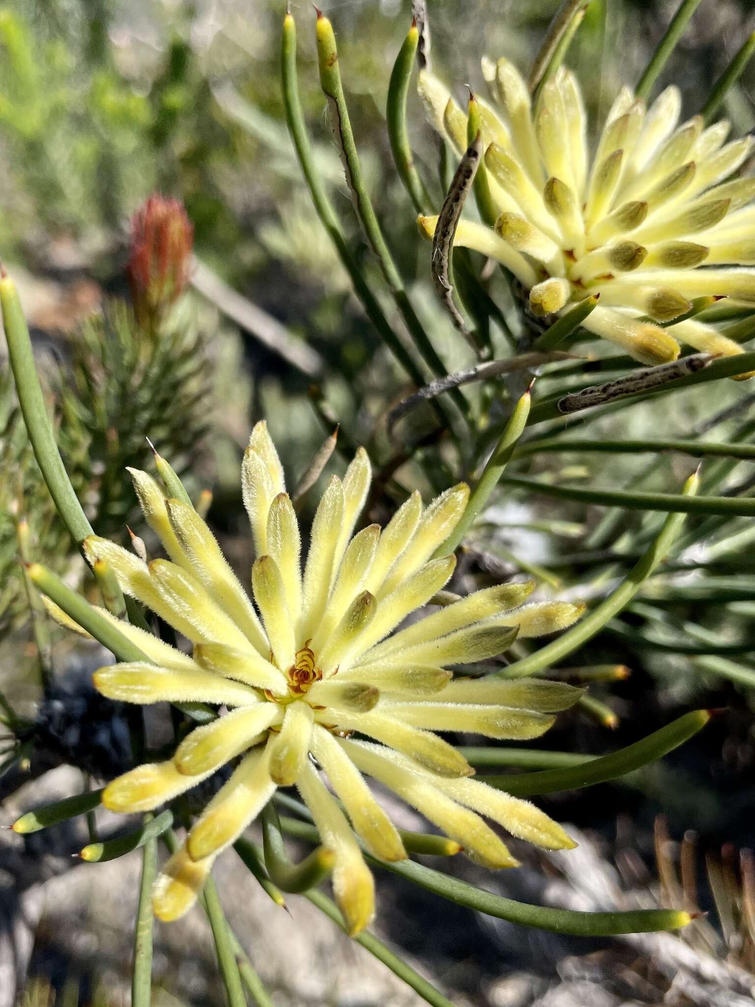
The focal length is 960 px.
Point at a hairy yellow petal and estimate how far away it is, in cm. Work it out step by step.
Pixel: (433, 805)
Opposite edges: (340, 740), (517, 865)
Span in pixels = sqrt((517 - 340)**2 + (865 - 740)**2) = 217 px
Physical span ~ 1.6 cm
Distance from the camera = focal length * physical span / span in pixels = 960 * 1.6 / 217 = 7.1 cm
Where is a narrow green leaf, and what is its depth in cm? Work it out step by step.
Pixel: (510, 905)
Opposite edges: (284, 830), (685, 924)
Span in pixels = sqrt((685 - 284)**2 + (924 - 830)**2) = 412 px
Physical span ~ 3.1 cm
Distance from the camera = focal length * physical span / span in pixels = 960 * 3.1 / 412 = 7.2 cm
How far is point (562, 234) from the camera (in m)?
0.09
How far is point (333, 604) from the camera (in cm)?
8.0
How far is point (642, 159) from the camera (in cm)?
9.7
